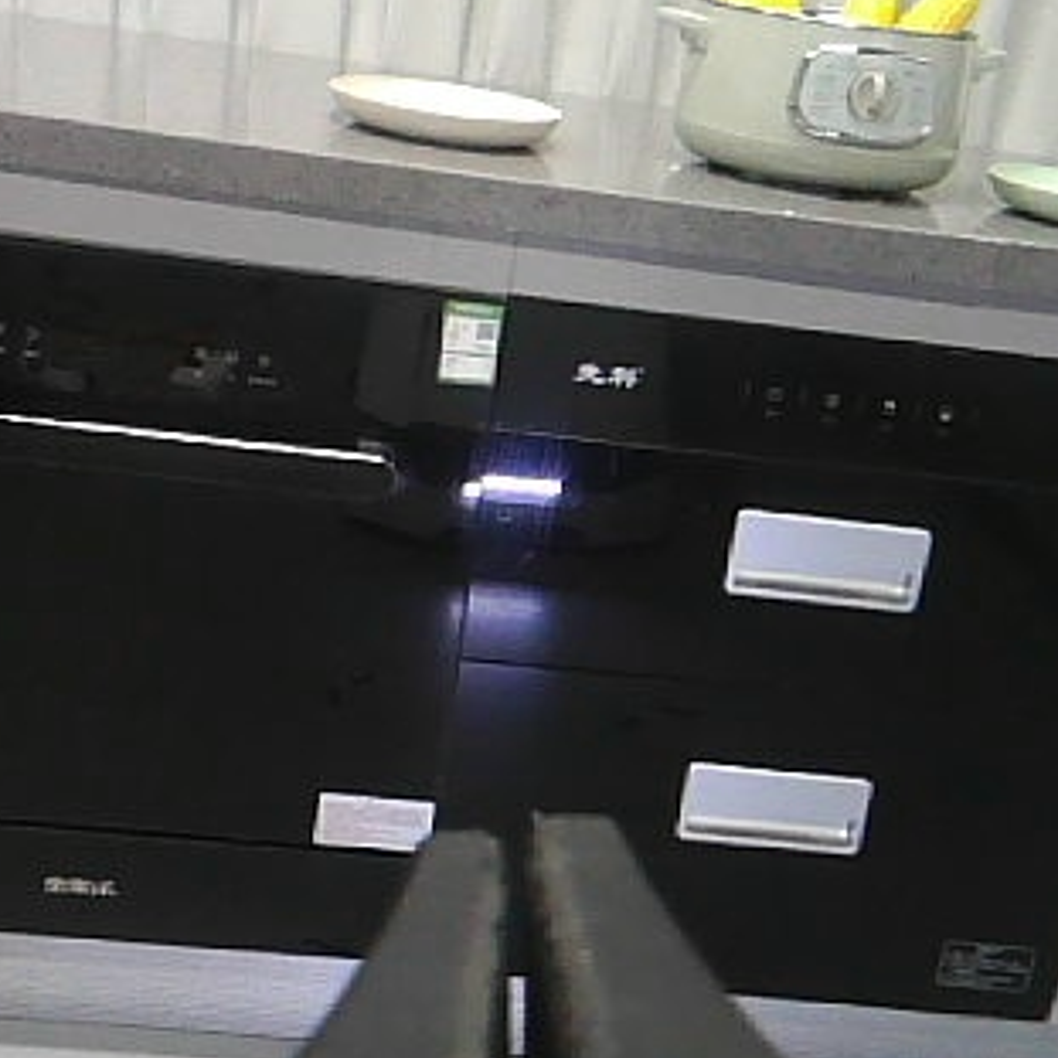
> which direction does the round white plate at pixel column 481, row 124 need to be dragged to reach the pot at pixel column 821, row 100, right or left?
right
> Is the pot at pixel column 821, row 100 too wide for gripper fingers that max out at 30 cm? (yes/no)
No.
